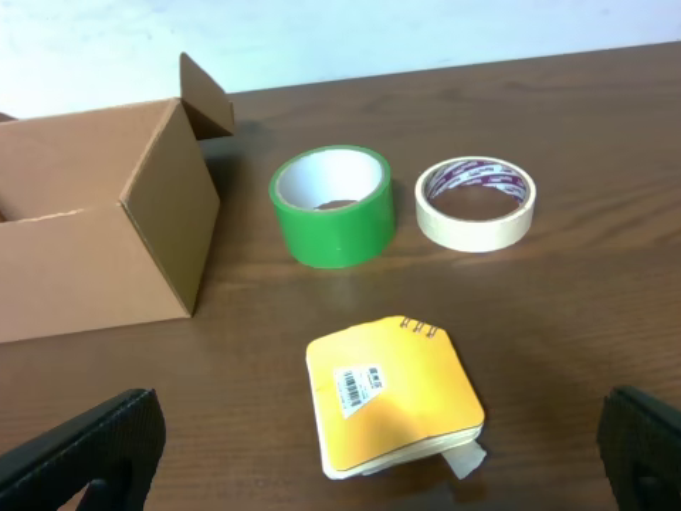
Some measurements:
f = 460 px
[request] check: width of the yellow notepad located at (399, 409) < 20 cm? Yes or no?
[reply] yes
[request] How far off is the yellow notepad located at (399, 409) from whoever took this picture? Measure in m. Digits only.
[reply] 0.228
